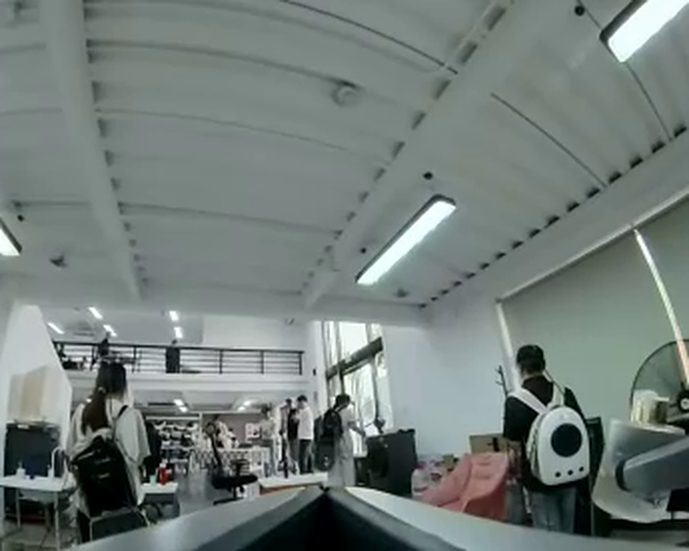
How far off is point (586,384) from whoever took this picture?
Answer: approximately 8.5 feet
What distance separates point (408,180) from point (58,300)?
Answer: approximately 12.1 feet
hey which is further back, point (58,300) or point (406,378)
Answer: point (406,378)
